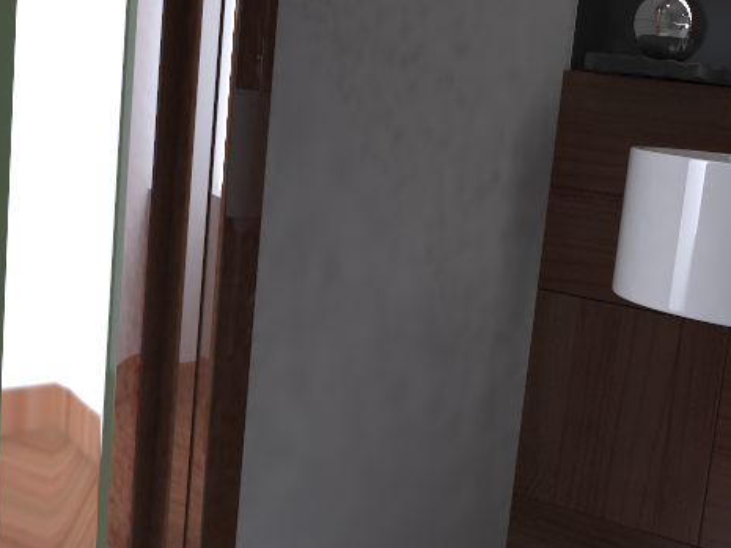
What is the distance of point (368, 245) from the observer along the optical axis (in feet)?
5.65

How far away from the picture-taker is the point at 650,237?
4.94 feet

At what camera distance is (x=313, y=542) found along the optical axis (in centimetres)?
173

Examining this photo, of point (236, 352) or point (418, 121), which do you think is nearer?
point (236, 352)

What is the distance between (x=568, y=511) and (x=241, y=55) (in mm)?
896

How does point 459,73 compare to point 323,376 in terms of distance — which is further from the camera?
point 459,73

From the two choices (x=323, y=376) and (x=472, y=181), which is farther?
(x=472, y=181)

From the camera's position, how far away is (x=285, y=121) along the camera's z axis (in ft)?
5.15

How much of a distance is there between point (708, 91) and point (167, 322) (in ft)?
2.62

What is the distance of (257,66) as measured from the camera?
1520 mm

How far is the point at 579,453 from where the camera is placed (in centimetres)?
202

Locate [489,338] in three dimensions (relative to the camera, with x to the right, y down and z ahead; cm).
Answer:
(18, 9, 197)

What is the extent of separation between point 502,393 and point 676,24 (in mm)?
576

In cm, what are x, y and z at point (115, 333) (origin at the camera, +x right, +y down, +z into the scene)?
(-7, 2, 41)

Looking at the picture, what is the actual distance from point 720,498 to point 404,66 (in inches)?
28.7

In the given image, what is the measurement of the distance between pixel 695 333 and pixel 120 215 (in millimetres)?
1577

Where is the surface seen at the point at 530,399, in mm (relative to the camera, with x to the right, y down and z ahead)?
(246, 188, 2067)

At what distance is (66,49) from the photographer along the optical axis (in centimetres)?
39

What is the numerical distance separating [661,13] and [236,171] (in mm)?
661

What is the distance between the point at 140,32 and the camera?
5.03 feet

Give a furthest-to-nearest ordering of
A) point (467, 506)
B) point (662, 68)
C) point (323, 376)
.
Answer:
point (467, 506) → point (662, 68) → point (323, 376)

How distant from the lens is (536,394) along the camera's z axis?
6.76ft

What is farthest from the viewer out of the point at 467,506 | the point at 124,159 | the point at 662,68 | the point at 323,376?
the point at 467,506
